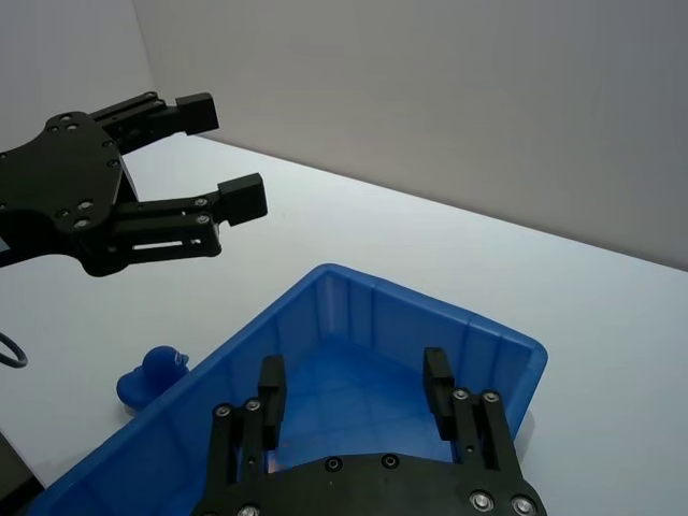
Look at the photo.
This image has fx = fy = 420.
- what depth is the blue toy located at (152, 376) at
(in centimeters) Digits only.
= 31.2
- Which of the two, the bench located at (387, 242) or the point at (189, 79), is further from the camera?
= point at (189, 79)
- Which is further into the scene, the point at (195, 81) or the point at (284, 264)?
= point at (195, 81)
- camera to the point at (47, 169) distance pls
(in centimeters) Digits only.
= 17.1
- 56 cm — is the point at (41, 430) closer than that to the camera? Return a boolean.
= True
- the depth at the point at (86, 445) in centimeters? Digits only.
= 30.9
